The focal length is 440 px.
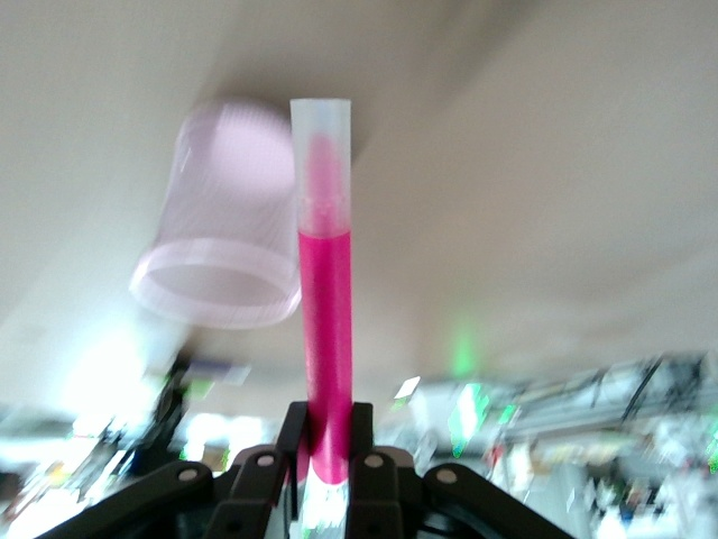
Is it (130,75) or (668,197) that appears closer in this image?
(130,75)

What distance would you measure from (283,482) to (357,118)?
21.0 centimetres

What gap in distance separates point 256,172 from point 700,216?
352mm

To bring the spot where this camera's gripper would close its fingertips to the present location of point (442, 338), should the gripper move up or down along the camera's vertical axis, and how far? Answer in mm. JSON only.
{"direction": "down", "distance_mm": 37}

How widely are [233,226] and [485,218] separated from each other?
216 millimetres

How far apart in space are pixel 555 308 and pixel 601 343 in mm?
178

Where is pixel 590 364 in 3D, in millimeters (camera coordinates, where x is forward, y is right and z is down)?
(742, 394, 160)

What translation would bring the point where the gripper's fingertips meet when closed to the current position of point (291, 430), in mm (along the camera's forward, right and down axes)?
(-27, -12, -9)

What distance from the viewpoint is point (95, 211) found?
34.6 centimetres

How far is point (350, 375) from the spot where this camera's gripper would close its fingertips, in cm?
3.2

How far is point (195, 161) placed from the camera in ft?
0.765

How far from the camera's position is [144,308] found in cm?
52.3

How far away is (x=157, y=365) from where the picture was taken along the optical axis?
0.760m

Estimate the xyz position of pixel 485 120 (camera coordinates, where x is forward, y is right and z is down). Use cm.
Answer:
(26.3, 7.5, -9.2)

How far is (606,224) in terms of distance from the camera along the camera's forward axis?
36.2 centimetres

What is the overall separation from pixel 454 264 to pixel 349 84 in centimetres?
23.0

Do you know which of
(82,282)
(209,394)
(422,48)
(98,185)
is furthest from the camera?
(209,394)

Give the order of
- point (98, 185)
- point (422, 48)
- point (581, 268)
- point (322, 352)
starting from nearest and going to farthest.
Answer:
point (322, 352) → point (422, 48) → point (98, 185) → point (581, 268)

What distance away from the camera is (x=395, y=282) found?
1.506ft

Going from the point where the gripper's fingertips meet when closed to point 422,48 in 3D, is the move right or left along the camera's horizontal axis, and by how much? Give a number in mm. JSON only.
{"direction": "right", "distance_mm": 42}

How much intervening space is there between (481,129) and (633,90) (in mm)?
84

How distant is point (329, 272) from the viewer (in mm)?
128

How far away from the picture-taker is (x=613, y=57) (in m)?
0.224

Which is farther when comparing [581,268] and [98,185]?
[581,268]

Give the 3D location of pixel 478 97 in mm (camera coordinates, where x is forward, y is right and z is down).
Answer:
(247, 67, -99)

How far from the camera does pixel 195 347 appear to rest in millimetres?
661
